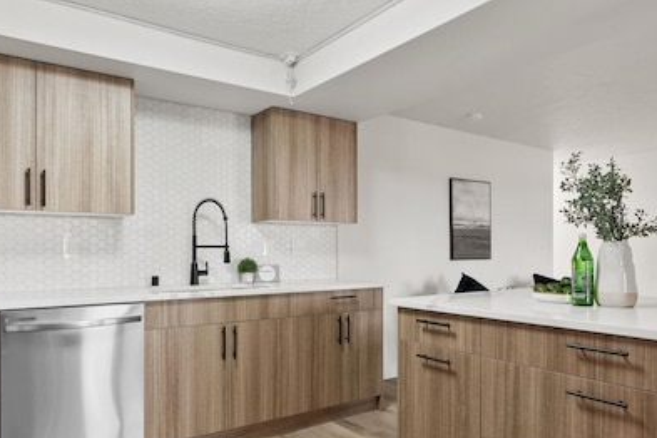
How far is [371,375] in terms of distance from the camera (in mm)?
3723

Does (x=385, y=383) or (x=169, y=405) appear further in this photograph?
(x=385, y=383)

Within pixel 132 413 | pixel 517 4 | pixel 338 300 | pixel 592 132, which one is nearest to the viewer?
pixel 517 4

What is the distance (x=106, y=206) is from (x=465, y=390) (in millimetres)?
2221

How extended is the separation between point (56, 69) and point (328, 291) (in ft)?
6.78

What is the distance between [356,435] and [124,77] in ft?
8.57

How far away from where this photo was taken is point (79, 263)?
3260mm

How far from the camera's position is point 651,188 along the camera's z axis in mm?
6432

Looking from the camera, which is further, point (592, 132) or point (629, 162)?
point (629, 162)

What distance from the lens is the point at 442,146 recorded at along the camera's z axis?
5.15m

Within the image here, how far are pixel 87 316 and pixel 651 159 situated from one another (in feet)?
21.8

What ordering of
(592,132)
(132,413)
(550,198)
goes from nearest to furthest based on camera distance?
(132,413), (592,132), (550,198)

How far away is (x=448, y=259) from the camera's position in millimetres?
5112

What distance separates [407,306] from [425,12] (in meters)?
1.40

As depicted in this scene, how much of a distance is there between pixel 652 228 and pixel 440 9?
1353 mm

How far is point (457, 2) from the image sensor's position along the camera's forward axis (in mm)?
2345

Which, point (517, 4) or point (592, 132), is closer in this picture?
point (517, 4)

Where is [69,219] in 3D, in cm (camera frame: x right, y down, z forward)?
(-158, 1, 325)

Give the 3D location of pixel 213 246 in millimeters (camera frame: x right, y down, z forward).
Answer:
(-821, 206, 3751)

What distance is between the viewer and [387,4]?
2.68m

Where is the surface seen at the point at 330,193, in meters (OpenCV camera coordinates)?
(0.02, -0.19, 4.00)

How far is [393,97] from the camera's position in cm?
354

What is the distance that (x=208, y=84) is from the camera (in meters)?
3.24
